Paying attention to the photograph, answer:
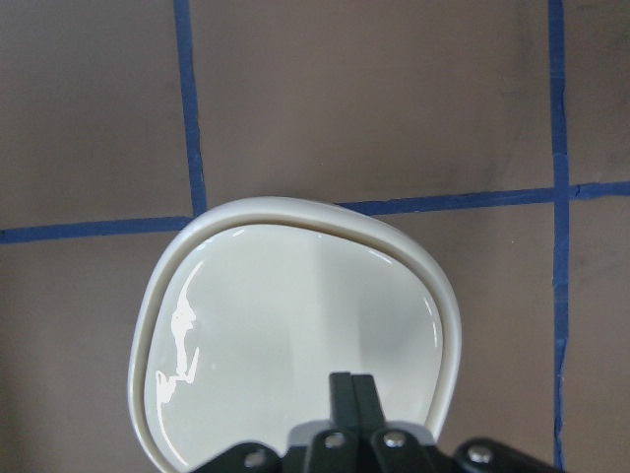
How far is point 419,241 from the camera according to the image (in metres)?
0.311

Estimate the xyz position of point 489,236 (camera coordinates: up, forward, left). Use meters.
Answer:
(-0.002, 0.310, -0.115)

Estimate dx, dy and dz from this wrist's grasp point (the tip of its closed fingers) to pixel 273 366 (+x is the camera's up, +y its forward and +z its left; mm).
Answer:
(8, 20, 30)

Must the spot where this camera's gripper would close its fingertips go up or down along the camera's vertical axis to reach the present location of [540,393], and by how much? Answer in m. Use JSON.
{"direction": "down", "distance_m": 0.054}

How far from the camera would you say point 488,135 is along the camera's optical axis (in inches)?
11.88

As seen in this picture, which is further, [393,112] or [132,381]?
[393,112]

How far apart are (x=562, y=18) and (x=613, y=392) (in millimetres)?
259

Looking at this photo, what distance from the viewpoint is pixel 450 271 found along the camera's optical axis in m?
0.313

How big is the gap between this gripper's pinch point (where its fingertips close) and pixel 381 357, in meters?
0.026

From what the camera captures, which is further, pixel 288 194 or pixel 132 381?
pixel 288 194

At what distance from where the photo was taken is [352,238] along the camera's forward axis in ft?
0.578

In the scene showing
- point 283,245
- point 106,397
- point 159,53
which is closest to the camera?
point 283,245

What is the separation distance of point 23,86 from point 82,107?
0.042 metres

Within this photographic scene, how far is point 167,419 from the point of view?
0.182 meters

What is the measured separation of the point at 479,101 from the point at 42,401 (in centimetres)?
37.3

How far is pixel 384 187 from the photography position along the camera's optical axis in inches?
12.07

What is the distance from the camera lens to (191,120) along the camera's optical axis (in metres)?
0.302

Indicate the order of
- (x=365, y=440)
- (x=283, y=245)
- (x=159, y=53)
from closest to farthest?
(x=365, y=440) < (x=283, y=245) < (x=159, y=53)

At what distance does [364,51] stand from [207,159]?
0.126 meters

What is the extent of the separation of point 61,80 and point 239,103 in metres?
0.119

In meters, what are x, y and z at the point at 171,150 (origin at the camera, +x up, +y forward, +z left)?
(0.056, 0.305, 0.100)

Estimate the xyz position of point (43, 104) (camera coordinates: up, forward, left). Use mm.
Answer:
(86, 302, 184)

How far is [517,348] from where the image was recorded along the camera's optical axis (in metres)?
0.319

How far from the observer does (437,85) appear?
0.298 meters

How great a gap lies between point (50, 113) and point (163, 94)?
0.078 meters

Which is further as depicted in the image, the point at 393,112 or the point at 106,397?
the point at 106,397

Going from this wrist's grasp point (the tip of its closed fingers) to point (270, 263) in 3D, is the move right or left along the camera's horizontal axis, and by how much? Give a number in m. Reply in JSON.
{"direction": "left", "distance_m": 0.030}
